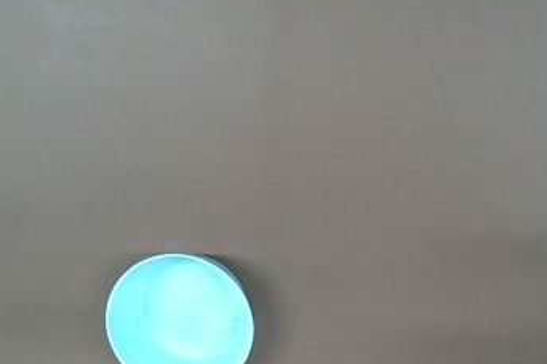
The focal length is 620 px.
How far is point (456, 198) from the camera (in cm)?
49.5
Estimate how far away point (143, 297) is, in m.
0.525
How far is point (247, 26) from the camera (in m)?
0.469
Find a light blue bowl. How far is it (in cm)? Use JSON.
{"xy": [179, 313], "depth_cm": 53.1}
